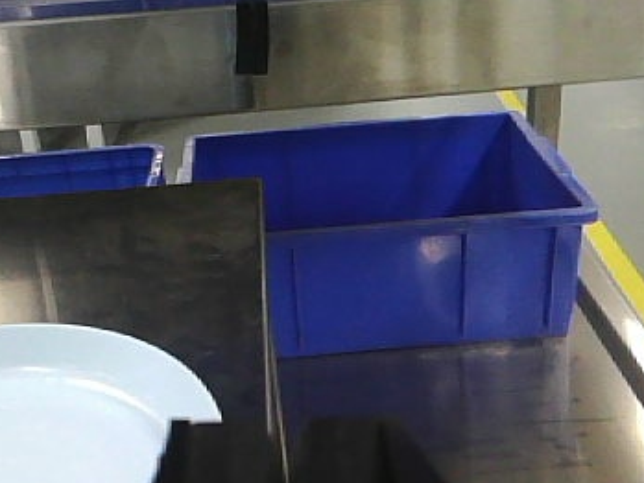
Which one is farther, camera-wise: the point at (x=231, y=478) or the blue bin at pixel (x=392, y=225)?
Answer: The blue bin at pixel (x=392, y=225) is further.
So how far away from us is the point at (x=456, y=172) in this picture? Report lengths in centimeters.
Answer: The depth is 129.3 cm.
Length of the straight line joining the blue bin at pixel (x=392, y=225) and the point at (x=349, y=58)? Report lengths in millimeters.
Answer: The distance is about 586 mm.
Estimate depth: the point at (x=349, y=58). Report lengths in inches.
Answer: 19.5 in or so.
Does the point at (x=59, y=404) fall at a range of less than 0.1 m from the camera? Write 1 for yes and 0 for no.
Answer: 0
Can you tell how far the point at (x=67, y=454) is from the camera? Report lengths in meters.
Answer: Depth: 0.320 m.
